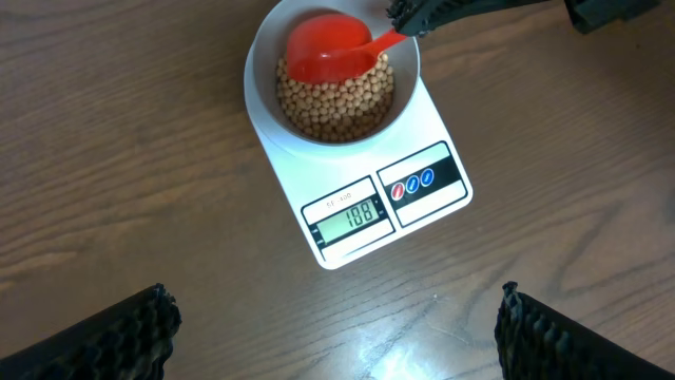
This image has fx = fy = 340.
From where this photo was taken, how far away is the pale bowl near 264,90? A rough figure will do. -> 25 cm
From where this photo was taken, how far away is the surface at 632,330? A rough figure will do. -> 31 cm
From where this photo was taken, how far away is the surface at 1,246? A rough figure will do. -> 31 cm
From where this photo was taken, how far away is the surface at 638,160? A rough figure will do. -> 32 cm
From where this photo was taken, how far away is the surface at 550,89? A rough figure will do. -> 33 cm
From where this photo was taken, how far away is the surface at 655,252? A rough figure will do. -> 32 cm
